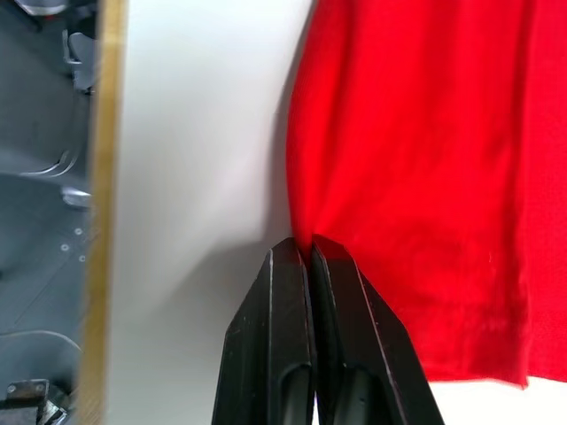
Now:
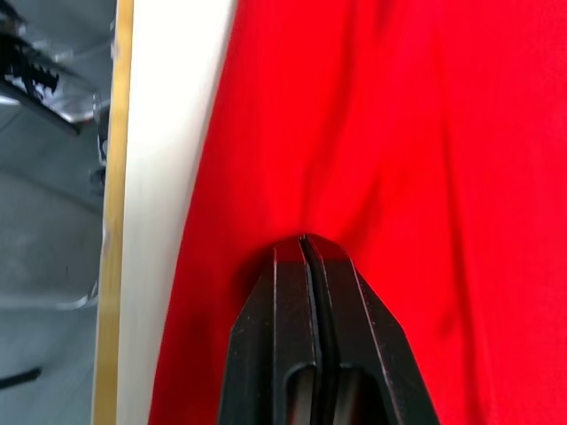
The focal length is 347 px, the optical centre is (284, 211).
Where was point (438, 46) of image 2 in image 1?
out of view
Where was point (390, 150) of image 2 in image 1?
out of view
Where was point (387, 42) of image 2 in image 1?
out of view
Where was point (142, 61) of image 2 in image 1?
out of view
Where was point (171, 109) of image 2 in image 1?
out of view
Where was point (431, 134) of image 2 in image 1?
out of view
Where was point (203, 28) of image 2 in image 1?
out of view
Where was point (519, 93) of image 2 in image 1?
out of view
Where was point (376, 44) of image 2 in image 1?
out of view
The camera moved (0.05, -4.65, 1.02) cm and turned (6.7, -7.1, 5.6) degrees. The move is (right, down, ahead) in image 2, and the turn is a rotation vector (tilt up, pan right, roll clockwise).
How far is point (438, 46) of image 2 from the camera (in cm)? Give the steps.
In image 1: out of view, so can't triangulate
Estimated depth ≈ 10.3 cm
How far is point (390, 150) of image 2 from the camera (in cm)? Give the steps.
In image 1: out of view, so can't triangulate
Estimated depth ≈ 9.7 cm
